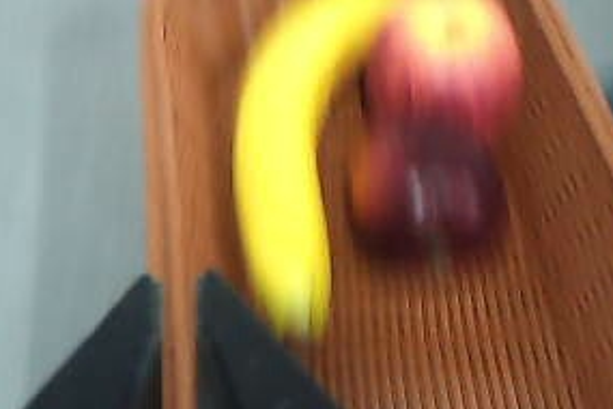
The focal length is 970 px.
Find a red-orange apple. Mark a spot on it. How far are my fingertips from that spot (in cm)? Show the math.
Where the fingertips would meet: at (187, 302), depth ≈ 12.3 cm
Red-orange apple: at (448, 57), depth ≈ 41.8 cm
Ahead = object depth - fingertip depth = 41.8 - 12.3 = 29.5 cm
Right of the fingertips ≈ 11.4 cm
Down from the fingertips ≈ -3.4 cm
Distance = √(ahead² + right² + down²) = √(29.5² + 11.4² + (-3.4)²) = 31.8 cm
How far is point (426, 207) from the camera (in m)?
0.379
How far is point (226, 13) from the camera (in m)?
0.496
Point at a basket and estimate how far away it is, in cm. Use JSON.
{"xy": [558, 379], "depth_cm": 37.9}
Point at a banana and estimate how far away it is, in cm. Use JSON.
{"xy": [323, 33], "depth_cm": 46.3}
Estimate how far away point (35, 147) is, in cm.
49.9
